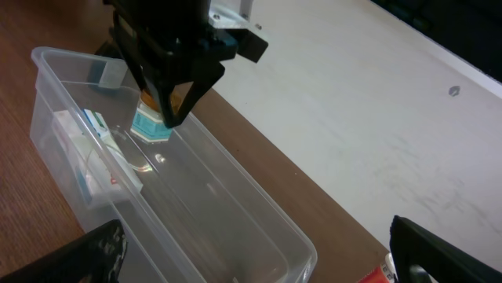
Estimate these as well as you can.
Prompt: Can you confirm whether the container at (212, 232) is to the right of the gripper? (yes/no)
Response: No

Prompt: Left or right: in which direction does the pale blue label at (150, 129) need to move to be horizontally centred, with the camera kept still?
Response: right

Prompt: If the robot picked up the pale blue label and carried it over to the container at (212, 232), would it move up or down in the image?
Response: down

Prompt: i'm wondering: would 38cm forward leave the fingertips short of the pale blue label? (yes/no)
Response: No

